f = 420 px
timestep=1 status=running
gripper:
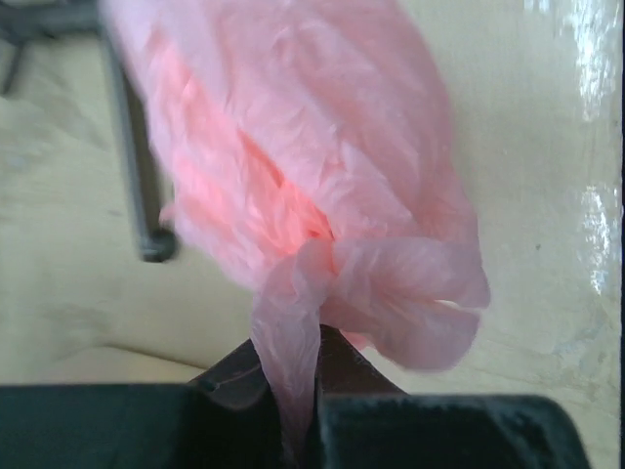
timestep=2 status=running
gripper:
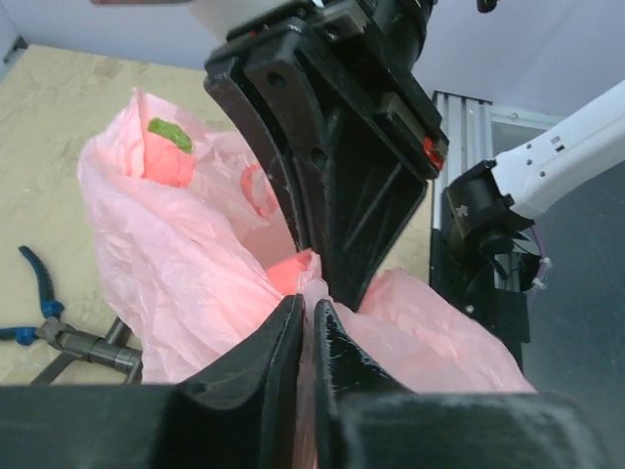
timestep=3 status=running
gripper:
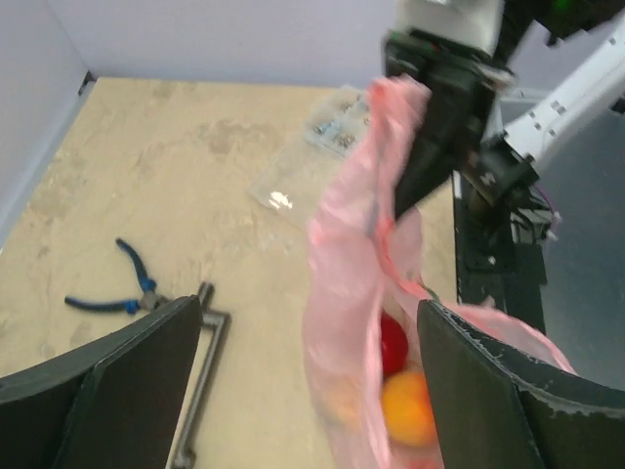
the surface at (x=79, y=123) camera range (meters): 0.808
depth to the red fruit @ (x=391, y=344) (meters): 0.483
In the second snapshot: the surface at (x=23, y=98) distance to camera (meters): 0.673
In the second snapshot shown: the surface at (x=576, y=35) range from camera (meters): 0.575
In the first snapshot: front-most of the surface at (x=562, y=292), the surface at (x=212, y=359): surface at (x=562, y=292)
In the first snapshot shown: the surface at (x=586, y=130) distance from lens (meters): 0.240
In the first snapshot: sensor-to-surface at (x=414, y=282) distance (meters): 0.127
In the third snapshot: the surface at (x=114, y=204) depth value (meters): 0.703
